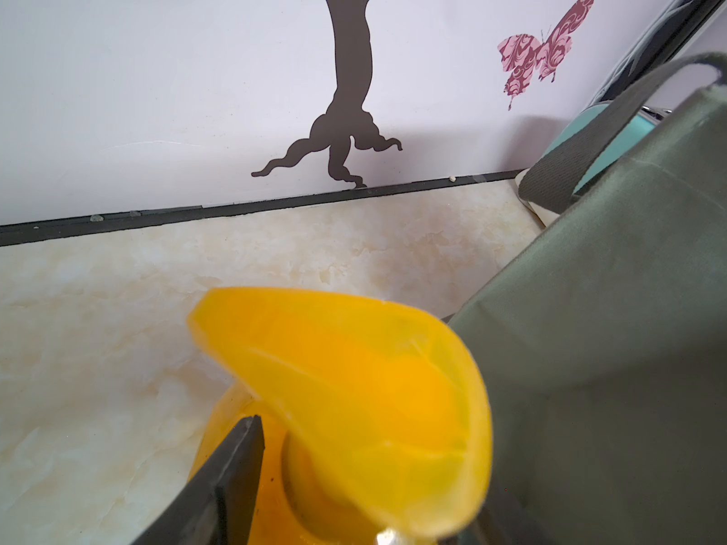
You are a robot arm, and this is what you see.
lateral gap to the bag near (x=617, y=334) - 165 mm to the right
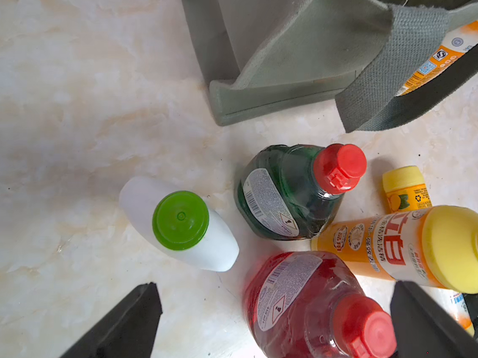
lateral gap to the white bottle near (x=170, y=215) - 52 mm to the left
